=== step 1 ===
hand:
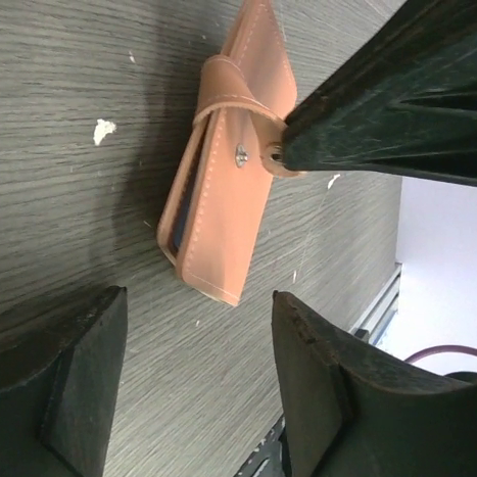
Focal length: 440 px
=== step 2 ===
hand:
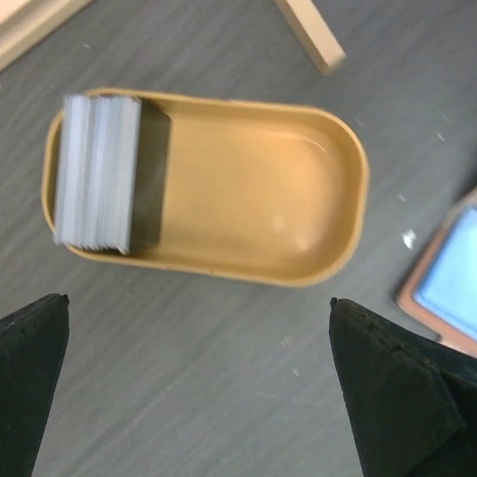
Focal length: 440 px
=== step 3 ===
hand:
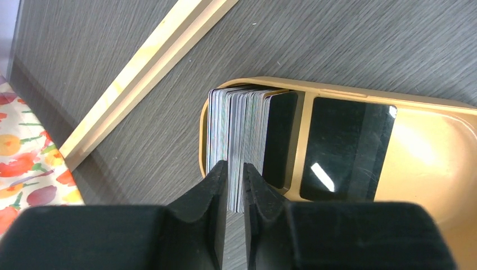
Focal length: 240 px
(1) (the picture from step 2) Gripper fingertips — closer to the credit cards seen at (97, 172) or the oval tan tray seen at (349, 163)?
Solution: the credit cards
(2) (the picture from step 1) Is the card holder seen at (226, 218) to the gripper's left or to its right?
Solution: That's right.
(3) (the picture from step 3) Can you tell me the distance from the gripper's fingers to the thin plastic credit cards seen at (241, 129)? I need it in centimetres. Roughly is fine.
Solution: Around 2 cm, I'd say.
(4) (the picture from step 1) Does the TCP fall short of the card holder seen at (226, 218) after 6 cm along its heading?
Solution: no
